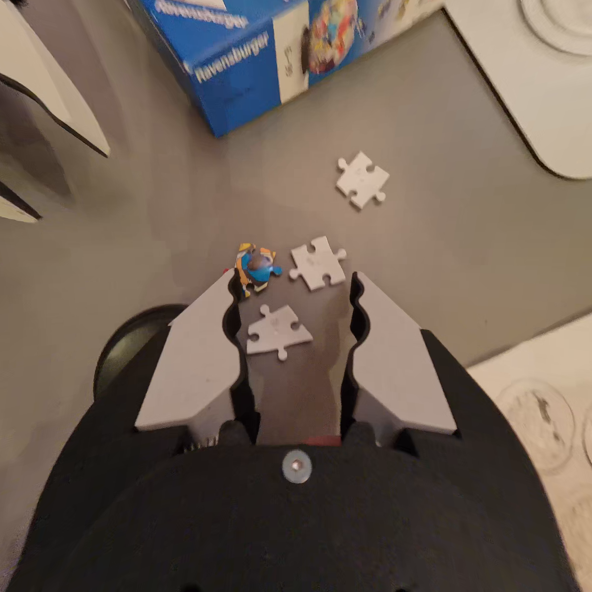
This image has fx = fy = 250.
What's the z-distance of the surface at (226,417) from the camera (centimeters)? 7.0
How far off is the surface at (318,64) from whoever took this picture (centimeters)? 16.0
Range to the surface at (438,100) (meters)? 0.174
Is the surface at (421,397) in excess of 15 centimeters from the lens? No
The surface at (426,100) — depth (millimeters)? 174
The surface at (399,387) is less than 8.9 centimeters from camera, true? Yes
